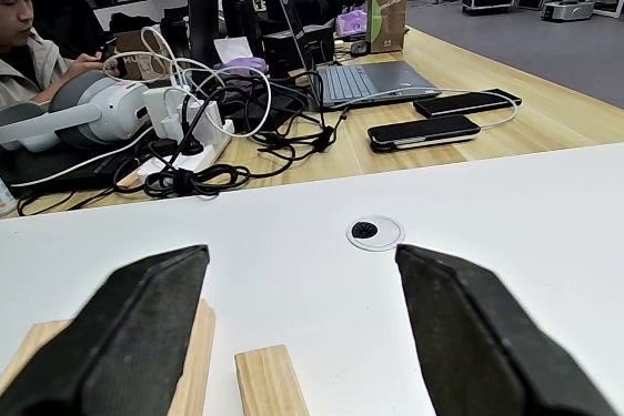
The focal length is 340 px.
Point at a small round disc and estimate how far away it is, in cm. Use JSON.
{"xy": [373, 234], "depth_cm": 34.6}
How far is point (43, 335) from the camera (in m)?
0.26
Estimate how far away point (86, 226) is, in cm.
42.4
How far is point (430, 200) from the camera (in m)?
0.39
